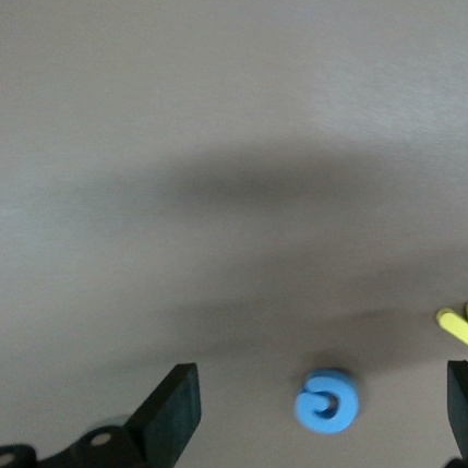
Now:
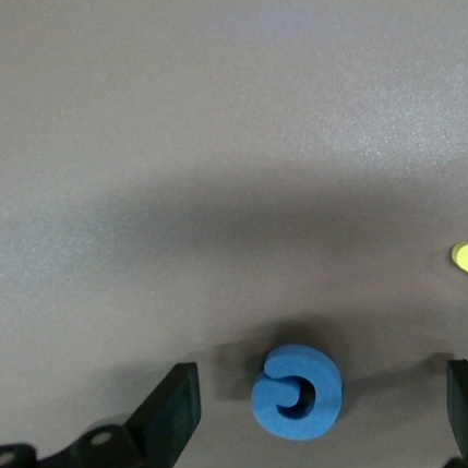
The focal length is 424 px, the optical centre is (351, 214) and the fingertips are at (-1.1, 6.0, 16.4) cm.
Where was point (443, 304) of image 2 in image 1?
[429, 349]
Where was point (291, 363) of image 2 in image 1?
[324, 383]
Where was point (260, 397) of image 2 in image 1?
[301, 404]
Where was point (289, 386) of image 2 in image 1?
[322, 398]
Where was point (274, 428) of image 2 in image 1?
[310, 423]
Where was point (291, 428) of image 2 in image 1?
[322, 424]
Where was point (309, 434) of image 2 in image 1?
[334, 429]
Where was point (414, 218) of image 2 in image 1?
[410, 287]
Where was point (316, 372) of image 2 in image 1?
[340, 389]
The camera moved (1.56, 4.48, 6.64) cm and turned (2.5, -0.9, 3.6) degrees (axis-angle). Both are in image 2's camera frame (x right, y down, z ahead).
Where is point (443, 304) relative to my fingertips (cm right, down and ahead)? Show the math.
Match in image 1: (429, 349)
Lens distortion: small
Corrected for the turn = (429, 349) rotated by (-2.5, 0.9, -3.6) degrees = (446, 365)
Shift in y = 365 - 304 = 61 px
Pixels from centre = 365 - 214 = 151 px
Depth = (focal length × move down - pixels from centre × move ahead) / shift = (424 × 4.48 - 151 × 6.64) / 61 = (1899.52 - 1002.64) / 61 = 896.88 / 61 = 14.7 cm
Right of the camera = (x - centre x) × depth / focal length = (443 - 351) × 14.7 / 424 = 3.2 cm
Down from the camera = (y - centre y) × depth / focal length = (304 - 214) × 14.7 / 424 = 3.1 cm
Offset = (right, down, depth) - fingertips = (3.2, 3.1, 14.7) - (-1.1, 6.0, 16.4) = (4.3, -2.9, -1.7) cm
If I closed now, would that point be between the fingertips? no
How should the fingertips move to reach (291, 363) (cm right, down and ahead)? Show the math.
Match in image 1: (324, 383)
Lens distortion: small
Corrected for the turn = (324, 383) rotated by (-2.5, 0.9, -3.6) degrees = (342, 406)
Shift in x = 342 - 291 = 51 px
Pixels from centre = 342 - 351 = -9 px
Depth = (focal length × move right - pixels from centre × move ahead) / shift = (424 × 1.56 - (-9) × 6.64) / 51 = (661.44 - (-59.76)) / 51 = 721.2 / 51 = 14.1 cm
Right of the camera = (x - centre x) × depth / focal length = (291 - 351) × 14.1 / 424 = -2.0 cm
Down from the camera = (y - centre y) × depth / focal length = (363 - 214) × 14.1 / 424 = 5.0 cm
Offset = (right, down, depth) - fingertips = (-2.0, 5.0, 14.1) - (-1.1, 6.0, 16.4) = (-0.9, -1.0, -2.3) cm
If I closed now, would that point be between the fingertips? maybe
